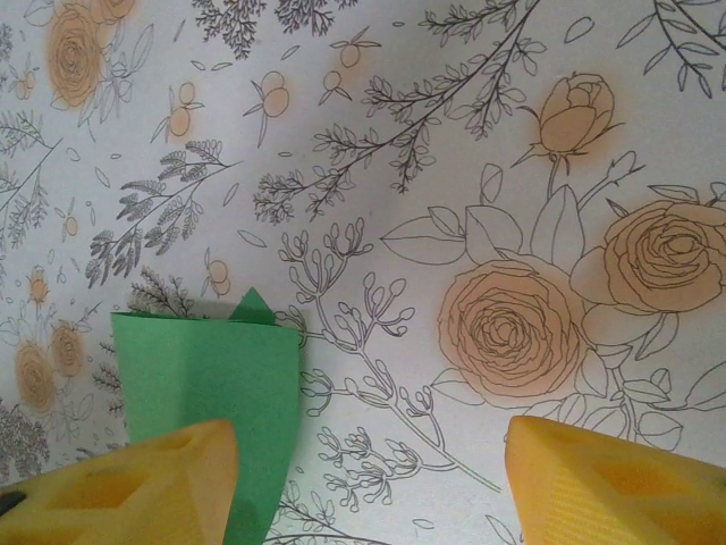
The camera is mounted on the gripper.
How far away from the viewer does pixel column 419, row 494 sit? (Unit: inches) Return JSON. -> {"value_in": 5.4}
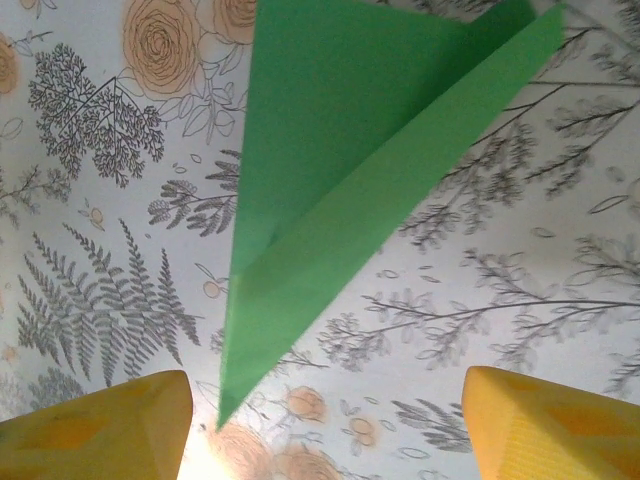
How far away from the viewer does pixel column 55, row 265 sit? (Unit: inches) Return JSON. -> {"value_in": 8.6}
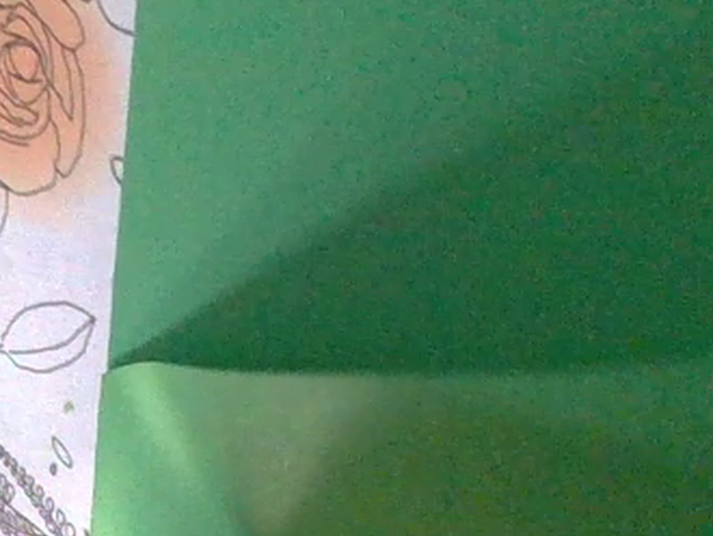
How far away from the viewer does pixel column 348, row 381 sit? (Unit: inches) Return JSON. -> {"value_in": 2.9}
